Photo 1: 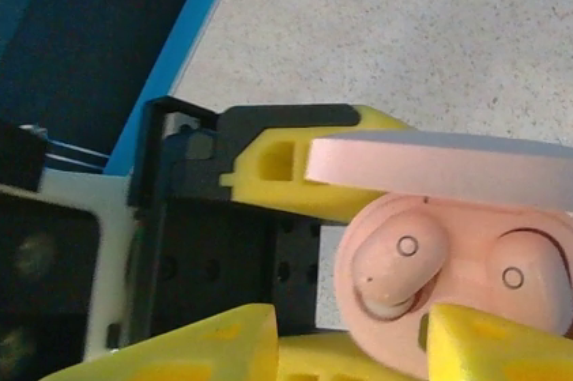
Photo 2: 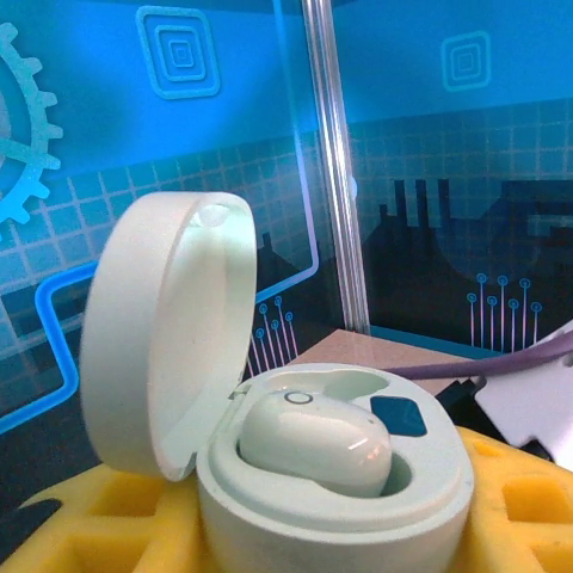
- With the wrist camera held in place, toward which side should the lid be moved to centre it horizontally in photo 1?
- Left.
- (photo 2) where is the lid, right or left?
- Left.
